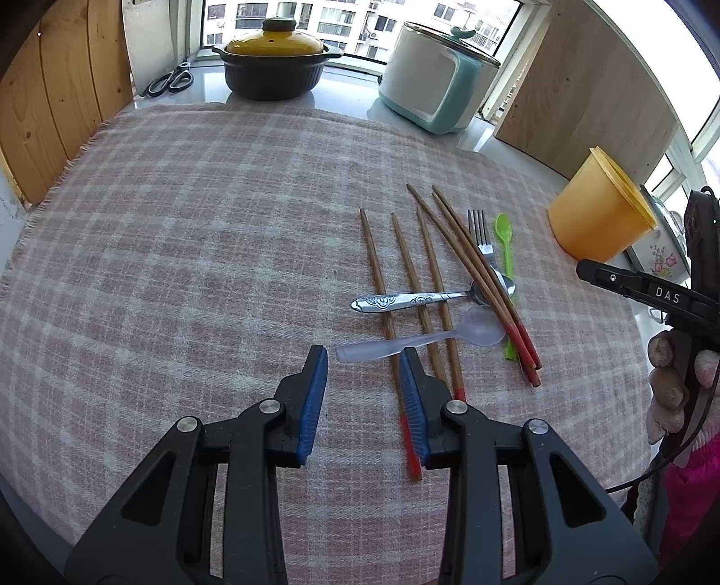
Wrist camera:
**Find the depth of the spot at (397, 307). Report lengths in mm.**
Roughly 193 millimetres.

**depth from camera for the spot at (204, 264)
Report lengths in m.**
Roughly 0.184 metres.

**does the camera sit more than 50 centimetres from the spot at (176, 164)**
No.

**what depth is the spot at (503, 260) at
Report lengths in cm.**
Roughly 26.9 centimetres.

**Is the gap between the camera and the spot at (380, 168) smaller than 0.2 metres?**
No.

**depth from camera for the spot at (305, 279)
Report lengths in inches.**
Roughly 7.9 inches.

